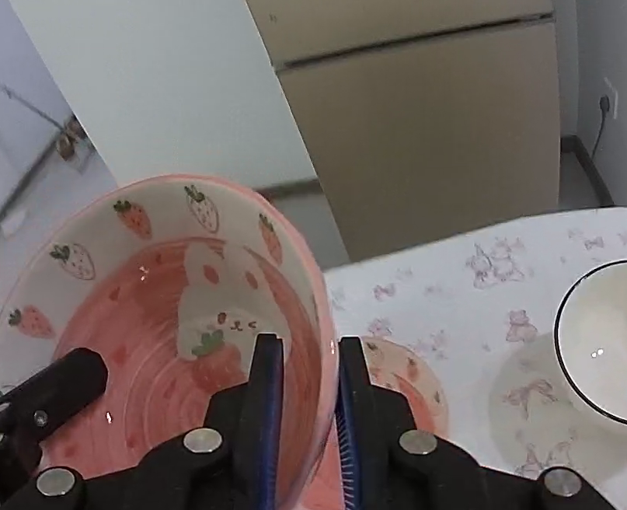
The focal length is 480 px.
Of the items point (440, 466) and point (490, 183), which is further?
point (490, 183)

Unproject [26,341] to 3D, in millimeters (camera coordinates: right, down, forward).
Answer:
(-100, 32, 144)

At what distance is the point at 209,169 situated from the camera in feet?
5.430

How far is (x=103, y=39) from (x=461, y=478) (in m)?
1.566

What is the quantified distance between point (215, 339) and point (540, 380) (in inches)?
9.26

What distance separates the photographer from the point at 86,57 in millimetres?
1336

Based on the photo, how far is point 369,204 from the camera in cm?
102.8

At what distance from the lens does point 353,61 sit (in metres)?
0.778

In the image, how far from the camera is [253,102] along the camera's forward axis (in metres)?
1.437

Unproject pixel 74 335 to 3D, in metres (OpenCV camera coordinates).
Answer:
(-0.088, 0.031, 0.159)

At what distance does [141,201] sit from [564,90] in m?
1.482

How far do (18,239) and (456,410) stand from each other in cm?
248.2

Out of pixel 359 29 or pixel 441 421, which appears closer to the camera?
pixel 441 421

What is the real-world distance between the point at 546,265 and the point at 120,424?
33.3 centimetres

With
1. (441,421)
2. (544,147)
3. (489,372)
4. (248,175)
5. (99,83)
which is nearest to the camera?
(441,421)

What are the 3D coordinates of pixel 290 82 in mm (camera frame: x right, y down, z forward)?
(-40, -312, 827)

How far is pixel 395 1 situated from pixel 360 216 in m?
0.491

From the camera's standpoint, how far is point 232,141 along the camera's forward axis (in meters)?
1.556

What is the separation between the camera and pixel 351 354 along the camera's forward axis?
0.108 meters

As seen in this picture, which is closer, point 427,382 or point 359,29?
point 427,382

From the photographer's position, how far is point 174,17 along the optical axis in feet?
4.040

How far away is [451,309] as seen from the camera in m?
0.361

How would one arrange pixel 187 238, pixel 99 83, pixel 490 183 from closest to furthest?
pixel 187 238
pixel 490 183
pixel 99 83
